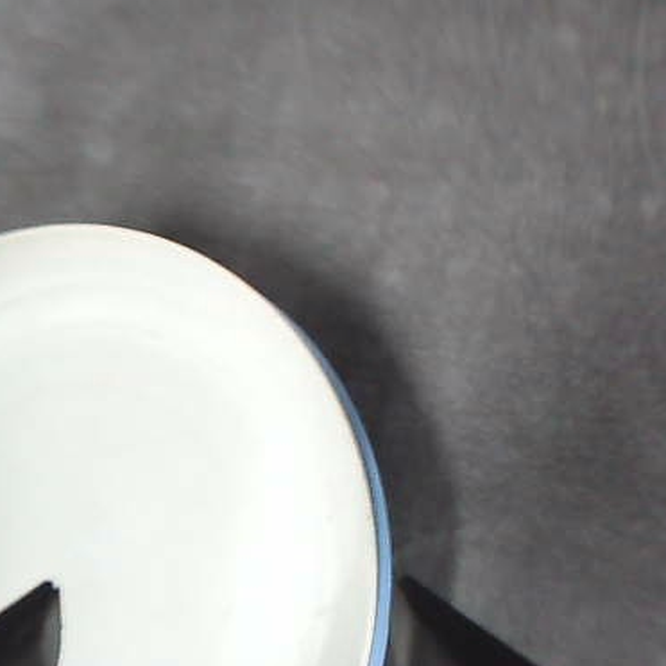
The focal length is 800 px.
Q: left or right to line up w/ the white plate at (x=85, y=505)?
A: Left.
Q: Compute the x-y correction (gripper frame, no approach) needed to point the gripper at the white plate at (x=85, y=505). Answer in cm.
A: 4.4 centimetres left, 4.9 centimetres down.
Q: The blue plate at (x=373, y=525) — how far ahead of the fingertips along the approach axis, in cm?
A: 6.9 centimetres.
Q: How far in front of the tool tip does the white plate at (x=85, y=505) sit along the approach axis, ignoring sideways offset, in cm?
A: 12.5 centimetres.
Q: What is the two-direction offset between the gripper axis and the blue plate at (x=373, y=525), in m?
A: 0.036 metres right, 0.024 metres down.
